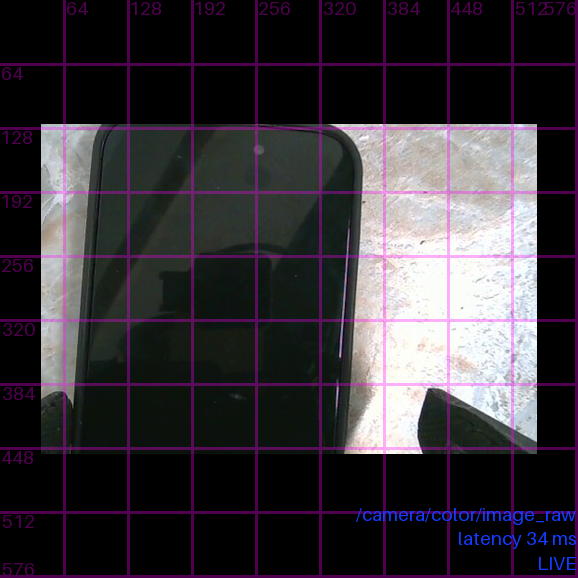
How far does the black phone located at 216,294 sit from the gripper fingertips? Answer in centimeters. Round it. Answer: 3 cm
